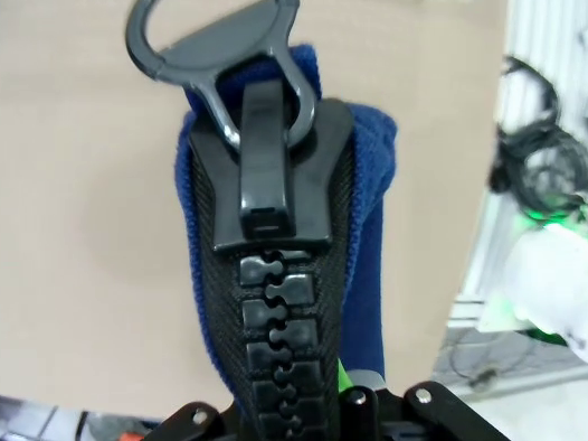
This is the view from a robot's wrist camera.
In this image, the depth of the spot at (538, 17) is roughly 444 millimeters.
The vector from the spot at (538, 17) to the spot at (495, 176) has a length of 242 millimeters.
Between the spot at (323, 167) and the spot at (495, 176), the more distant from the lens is the spot at (495, 176).
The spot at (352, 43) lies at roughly 300 millimeters from the camera.
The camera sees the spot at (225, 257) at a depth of 71 millimeters.
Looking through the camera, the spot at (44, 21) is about 252 millimeters away.
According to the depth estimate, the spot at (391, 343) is 407 millimeters from the camera.
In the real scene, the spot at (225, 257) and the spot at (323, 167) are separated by 26 millimeters, point to point.
